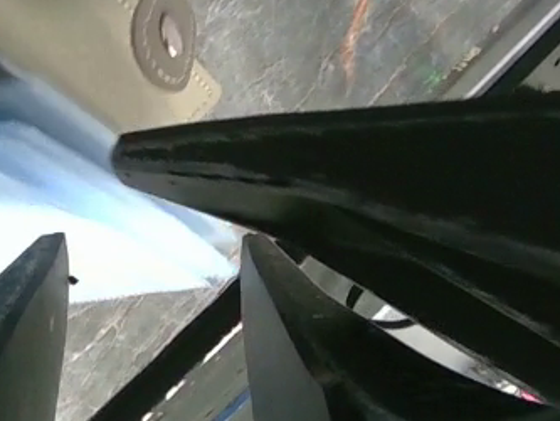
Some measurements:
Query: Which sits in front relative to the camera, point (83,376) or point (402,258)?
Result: Point (402,258)
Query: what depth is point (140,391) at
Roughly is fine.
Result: 32 cm
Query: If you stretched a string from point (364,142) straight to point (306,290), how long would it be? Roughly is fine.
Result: 4 cm
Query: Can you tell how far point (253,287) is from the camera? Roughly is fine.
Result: 13 cm
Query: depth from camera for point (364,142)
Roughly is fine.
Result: 8 cm
